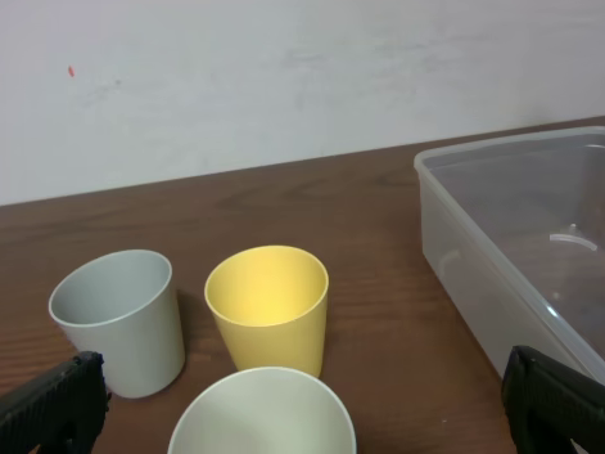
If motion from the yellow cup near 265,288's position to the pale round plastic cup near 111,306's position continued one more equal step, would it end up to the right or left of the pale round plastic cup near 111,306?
Left

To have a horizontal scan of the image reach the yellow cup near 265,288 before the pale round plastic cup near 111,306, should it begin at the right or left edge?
Right

